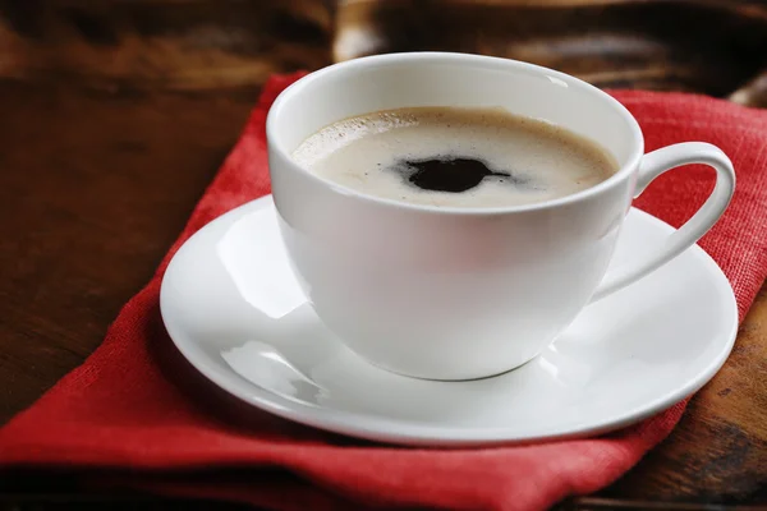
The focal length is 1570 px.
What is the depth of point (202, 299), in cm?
41.8
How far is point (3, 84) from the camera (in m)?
0.582
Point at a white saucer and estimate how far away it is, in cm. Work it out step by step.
Location: (370, 401)
Opposite edges: (165, 325), (722, 360)
Apparent size = sqrt((722 - 165)**2 + (360 - 325)**2) = 558 px
True size ~ 14.3 cm
Depth = focal length * true size / apparent size = 1570 * 14.3 / 558 = 40.2 cm
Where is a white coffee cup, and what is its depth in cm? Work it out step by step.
Location: (465, 252)
Opposite edges: (281, 225), (726, 206)
Apparent size = sqrt((726 - 281)**2 + (225 - 206)**2) = 445 px
True size ~ 11.0 cm
Depth = focal length * true size / apparent size = 1570 * 11.0 / 445 = 38.8 cm
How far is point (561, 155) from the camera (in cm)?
43.8
